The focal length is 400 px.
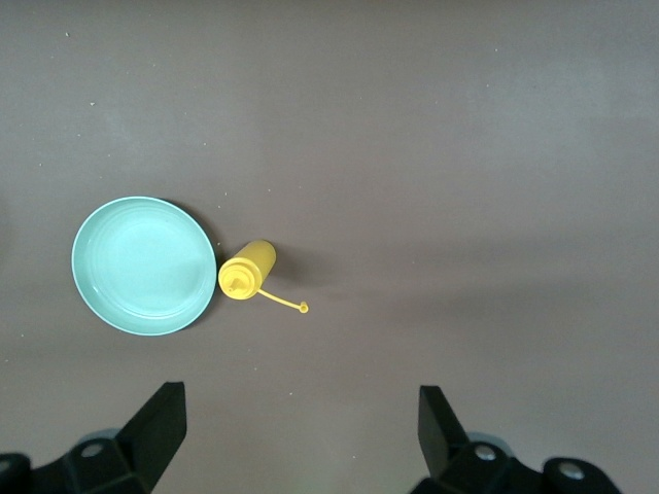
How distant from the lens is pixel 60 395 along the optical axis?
60.9 centimetres

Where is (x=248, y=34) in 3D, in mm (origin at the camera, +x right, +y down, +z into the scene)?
(-109, -280, 516)

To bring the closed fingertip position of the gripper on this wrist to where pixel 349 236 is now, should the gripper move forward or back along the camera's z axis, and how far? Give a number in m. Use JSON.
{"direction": "forward", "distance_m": 0.405}

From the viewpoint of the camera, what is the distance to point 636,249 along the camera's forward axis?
0.583m

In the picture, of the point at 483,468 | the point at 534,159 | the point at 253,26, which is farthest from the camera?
the point at 534,159

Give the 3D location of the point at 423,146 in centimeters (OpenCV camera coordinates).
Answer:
(12.6, -14.1, 54.8)

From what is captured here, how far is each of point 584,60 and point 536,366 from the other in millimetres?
447

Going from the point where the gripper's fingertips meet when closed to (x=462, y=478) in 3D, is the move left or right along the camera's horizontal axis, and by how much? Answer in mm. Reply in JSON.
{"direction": "right", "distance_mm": 42}

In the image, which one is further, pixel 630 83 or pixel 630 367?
pixel 630 367

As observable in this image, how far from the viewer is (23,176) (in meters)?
0.545

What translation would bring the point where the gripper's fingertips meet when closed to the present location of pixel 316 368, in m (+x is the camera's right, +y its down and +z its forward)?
(-0.013, 0.124, 0.446)

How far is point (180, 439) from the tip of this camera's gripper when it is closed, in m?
0.050

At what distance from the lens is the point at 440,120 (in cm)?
54.2

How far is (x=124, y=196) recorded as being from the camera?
554 mm

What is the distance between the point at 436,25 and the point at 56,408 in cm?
78.8

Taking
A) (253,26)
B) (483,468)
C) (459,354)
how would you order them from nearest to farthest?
1. (483,468)
2. (253,26)
3. (459,354)

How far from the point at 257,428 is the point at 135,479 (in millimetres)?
589

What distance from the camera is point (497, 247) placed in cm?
57.8

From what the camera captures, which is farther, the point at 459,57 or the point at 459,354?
the point at 459,354

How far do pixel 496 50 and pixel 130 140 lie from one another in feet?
1.667

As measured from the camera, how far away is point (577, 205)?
569 millimetres

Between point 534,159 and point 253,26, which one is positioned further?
point 534,159

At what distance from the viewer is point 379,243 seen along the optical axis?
57.2 centimetres

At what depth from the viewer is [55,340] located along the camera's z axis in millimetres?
592

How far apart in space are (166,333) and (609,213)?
0.673 meters

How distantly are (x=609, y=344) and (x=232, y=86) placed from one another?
67.5cm

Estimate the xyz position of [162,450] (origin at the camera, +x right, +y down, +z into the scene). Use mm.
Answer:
(-56, 66, 129)
